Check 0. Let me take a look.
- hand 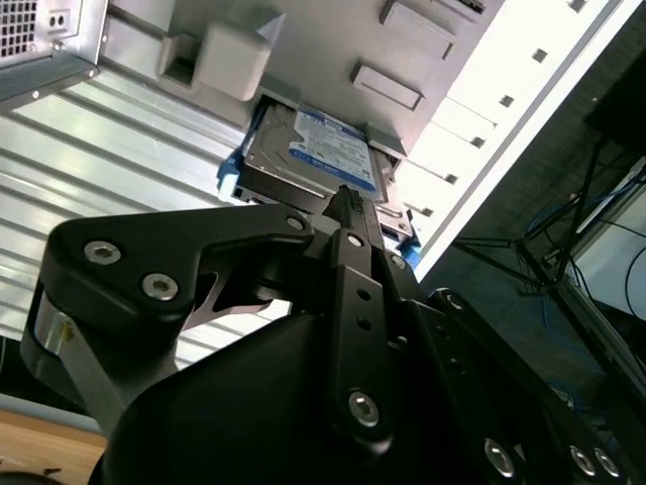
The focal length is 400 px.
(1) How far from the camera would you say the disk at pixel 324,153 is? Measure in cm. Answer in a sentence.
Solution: As far as I can tell, the disk at pixel 324,153 is 26 cm from the camera.
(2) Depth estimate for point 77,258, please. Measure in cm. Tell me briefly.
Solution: The camera is separated from point 77,258 by 7 cm.
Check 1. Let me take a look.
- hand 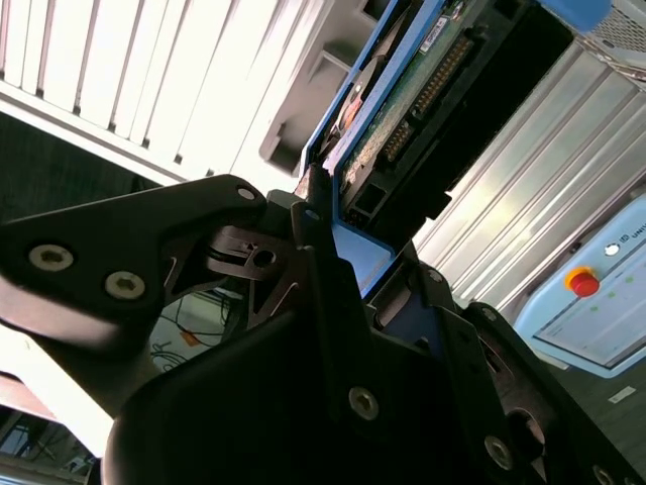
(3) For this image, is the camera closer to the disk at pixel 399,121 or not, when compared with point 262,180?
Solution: Yes
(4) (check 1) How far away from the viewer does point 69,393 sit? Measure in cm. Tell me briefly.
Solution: The distance from the camera to point 69,393 is 7 cm.
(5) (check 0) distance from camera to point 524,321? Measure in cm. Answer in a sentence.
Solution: Relative to the camera, point 524,321 sits at a depth of 154 cm.
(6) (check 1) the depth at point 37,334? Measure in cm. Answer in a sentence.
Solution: The estimated depth of point 37,334 from the camera is 7 cm.
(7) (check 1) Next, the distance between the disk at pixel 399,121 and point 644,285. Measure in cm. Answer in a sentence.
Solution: Measured in 3D, the distance from the disk at pixel 399,121 to point 644,285 is 55 cm.
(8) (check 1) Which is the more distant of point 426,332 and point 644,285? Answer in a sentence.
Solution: Of point 426,332 and point 644,285, the more remote from the camera is point 644,285.
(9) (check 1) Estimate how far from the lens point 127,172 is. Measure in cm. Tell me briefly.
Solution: In camera coordinates, point 127,172 has a depth of 133 cm.
